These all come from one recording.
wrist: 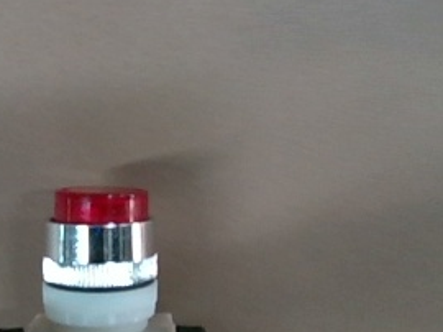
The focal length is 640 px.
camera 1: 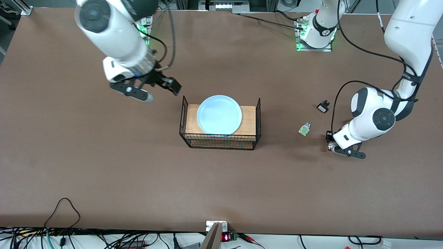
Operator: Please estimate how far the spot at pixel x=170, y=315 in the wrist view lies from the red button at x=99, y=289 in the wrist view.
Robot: approx. 2.8 cm
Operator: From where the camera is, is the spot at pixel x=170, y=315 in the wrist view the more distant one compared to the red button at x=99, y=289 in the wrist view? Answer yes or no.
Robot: yes
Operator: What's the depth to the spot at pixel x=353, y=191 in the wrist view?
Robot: approx. 18.3 cm
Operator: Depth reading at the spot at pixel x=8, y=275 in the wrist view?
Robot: approx. 17.5 cm
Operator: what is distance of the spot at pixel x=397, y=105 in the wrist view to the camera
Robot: approx. 17.9 cm
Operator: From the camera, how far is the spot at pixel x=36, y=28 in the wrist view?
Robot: approx. 16.1 cm
